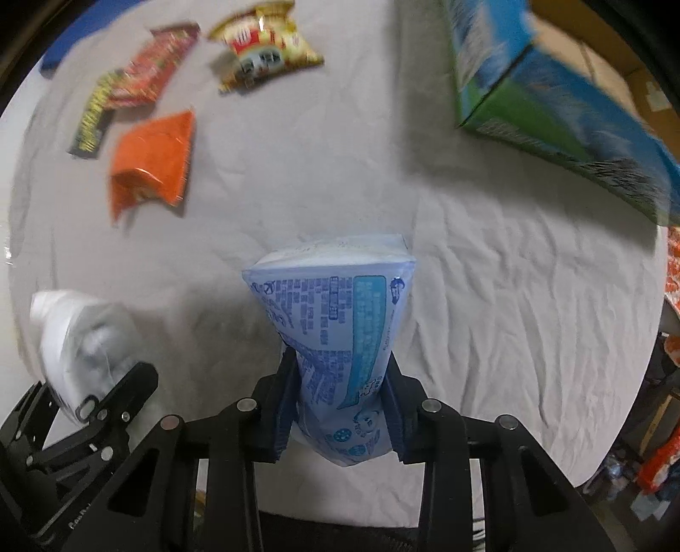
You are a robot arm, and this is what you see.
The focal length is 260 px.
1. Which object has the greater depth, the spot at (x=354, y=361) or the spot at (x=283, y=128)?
spot at (x=283, y=128)
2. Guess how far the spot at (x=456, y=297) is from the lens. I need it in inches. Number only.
7.9
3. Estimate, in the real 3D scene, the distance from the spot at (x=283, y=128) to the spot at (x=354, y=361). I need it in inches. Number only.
7.9
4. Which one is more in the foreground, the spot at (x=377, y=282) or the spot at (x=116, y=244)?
spot at (x=377, y=282)
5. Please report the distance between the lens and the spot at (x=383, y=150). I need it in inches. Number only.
7.4
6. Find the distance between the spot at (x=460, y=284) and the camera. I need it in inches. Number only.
7.8
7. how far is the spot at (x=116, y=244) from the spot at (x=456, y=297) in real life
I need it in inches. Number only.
13.4
